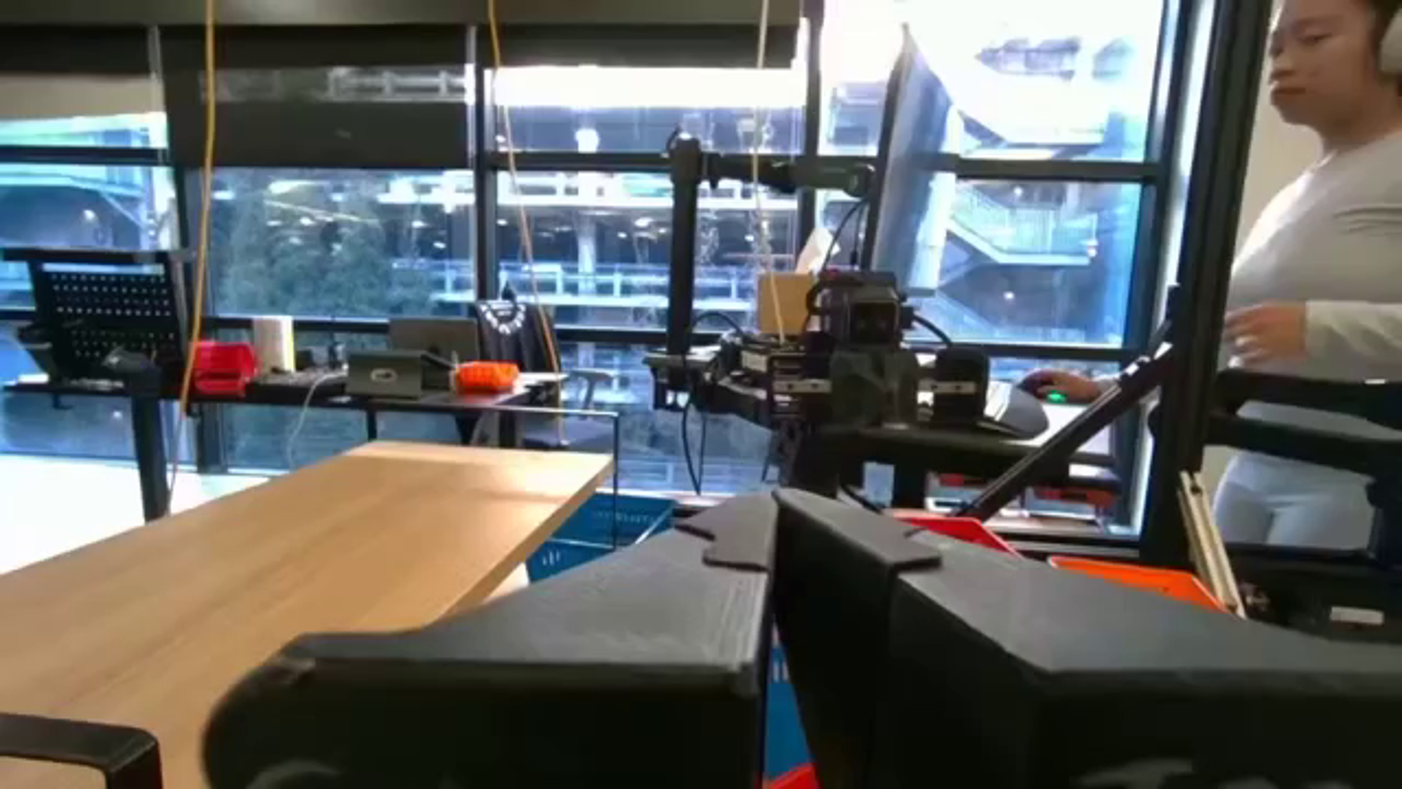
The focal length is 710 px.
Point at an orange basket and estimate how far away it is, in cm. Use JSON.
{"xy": [485, 375], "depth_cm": 241.8}
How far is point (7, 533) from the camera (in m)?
3.06
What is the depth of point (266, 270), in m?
3.10
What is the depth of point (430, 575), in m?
0.32
